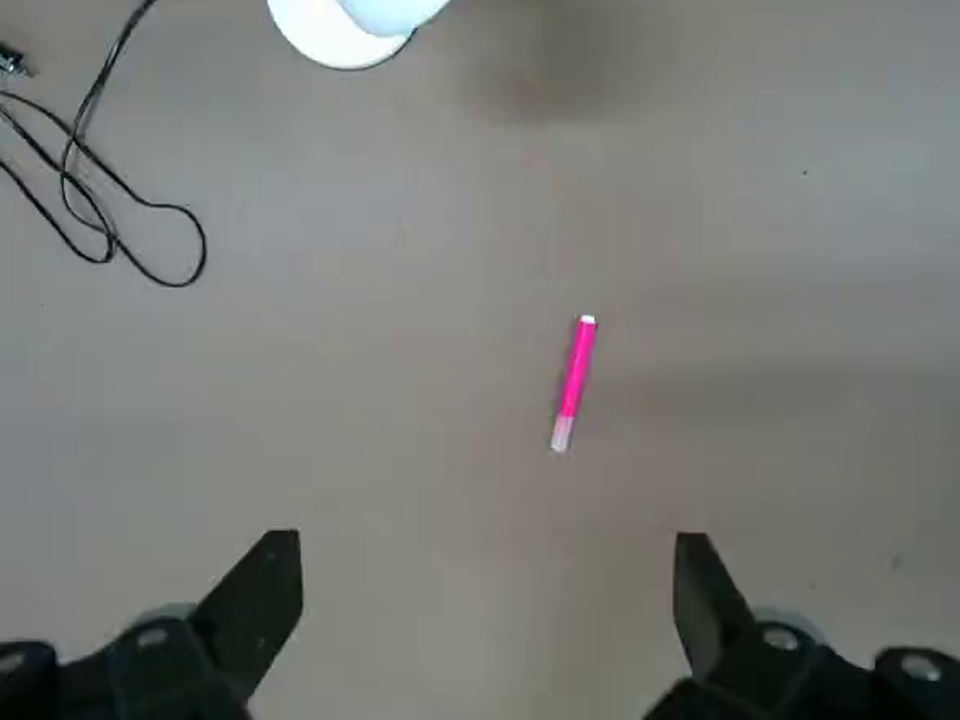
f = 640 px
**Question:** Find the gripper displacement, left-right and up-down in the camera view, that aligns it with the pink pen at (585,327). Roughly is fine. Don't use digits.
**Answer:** right by six centimetres; up by zero centimetres

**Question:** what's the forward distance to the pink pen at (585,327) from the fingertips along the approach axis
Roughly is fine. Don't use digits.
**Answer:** forty-three centimetres

